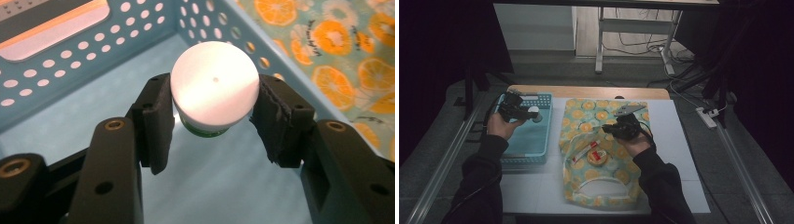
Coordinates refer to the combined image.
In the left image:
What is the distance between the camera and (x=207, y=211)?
0.17 meters

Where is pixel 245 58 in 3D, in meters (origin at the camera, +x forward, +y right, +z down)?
(0.092, 0.021, -0.023)

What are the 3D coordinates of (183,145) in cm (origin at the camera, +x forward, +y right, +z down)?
(19.0, -1.3, 3.0)

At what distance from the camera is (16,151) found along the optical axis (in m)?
0.18

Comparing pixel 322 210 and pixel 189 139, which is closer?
pixel 322 210

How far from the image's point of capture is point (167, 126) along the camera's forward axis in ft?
0.31

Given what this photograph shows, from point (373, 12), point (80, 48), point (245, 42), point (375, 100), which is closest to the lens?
point (245, 42)

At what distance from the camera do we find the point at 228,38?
163 millimetres

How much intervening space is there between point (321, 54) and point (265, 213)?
0.583ft

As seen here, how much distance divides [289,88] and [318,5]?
0.742ft

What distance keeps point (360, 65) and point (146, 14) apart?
23.3 centimetres

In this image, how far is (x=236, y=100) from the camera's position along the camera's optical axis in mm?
87

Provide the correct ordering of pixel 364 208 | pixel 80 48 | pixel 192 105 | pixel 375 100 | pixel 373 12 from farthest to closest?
pixel 373 12
pixel 375 100
pixel 80 48
pixel 192 105
pixel 364 208

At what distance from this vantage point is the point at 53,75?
17.8 centimetres

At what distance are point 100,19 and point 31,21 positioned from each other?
0.05m

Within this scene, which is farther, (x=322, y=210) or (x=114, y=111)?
(x=114, y=111)

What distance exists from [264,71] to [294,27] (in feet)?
0.41

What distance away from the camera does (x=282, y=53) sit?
13.3 cm

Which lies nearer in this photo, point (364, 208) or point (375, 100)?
point (364, 208)

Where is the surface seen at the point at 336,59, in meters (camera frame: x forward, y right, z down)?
(0.231, 0.154, -0.058)

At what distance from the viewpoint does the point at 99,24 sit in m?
0.17

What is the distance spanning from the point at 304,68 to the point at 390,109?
0.264 feet

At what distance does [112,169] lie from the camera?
0.06 metres
